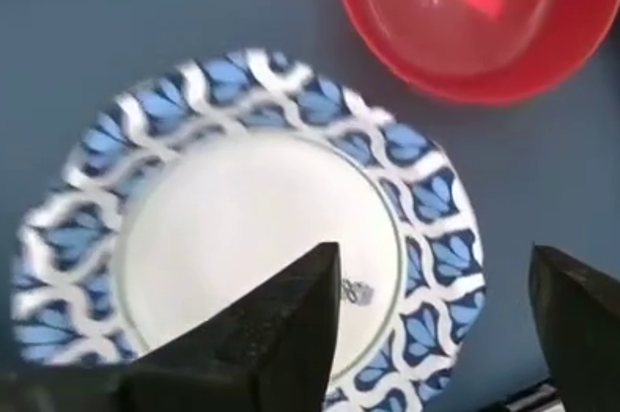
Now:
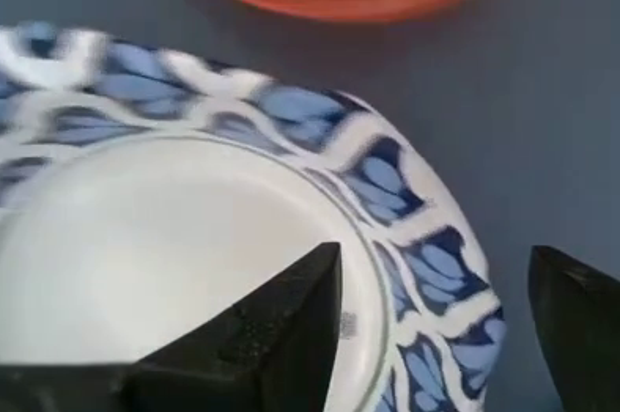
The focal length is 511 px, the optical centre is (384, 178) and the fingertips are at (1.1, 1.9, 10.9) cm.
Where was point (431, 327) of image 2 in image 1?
[435, 295]
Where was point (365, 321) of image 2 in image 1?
[380, 294]
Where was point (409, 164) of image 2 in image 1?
[455, 187]
